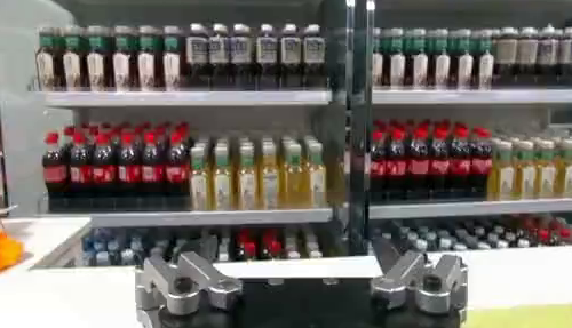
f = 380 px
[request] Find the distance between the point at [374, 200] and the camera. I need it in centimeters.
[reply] 119.1 cm
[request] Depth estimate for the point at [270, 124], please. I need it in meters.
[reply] 1.431 m
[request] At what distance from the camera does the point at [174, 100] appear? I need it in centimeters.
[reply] 108.4 cm
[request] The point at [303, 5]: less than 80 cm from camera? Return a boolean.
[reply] False
